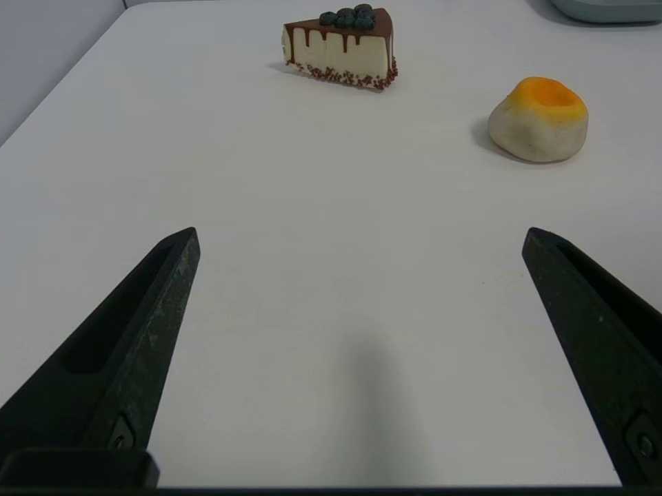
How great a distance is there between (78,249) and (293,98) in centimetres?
20.8

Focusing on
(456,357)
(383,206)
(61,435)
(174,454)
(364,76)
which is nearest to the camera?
(61,435)

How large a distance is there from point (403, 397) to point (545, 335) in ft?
0.247

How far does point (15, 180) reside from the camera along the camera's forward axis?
0.304 m

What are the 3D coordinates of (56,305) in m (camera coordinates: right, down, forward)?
(-0.143, 0.030, 0.227)

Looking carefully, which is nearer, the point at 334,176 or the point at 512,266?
the point at 512,266

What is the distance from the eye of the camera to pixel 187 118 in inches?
13.98

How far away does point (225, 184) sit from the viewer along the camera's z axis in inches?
11.54

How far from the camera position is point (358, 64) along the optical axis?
0.366m

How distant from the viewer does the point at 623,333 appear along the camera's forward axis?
83mm

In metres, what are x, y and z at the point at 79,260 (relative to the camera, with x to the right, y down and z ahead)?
(-0.143, 0.007, 0.249)

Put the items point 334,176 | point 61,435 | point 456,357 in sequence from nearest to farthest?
1. point 61,435
2. point 456,357
3. point 334,176

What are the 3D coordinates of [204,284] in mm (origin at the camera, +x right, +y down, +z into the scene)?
(-67, 20, 234)

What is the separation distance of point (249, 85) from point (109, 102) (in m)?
0.121

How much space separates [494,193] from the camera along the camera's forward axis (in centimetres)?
27.8

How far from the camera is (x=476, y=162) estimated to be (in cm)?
30.1

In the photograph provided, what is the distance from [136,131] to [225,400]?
0.245 metres

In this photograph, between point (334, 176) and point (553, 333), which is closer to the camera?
point (553, 333)

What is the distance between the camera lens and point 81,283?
0.237 metres

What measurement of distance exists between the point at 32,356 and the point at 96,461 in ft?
0.619

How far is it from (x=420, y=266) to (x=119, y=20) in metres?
0.504

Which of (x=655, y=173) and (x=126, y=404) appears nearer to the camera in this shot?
(x=126, y=404)

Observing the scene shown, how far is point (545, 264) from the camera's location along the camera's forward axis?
112 mm
